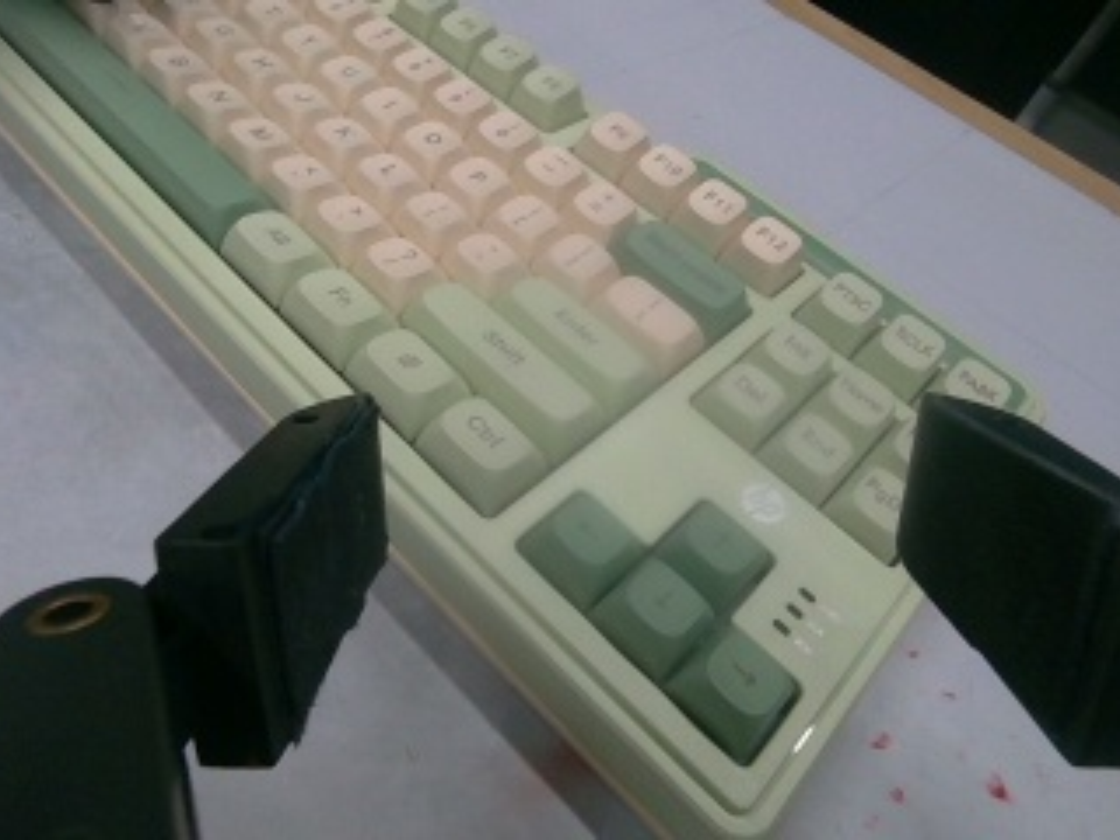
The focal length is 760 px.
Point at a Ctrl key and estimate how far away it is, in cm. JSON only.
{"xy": [474, 446], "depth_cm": 15.1}
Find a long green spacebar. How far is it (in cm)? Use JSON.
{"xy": [155, 138], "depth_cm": 18.7}
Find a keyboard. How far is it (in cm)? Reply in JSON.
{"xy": [421, 236], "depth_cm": 18.9}
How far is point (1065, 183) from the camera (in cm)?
37.6
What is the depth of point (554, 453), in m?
0.160
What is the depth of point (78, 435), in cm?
16.3
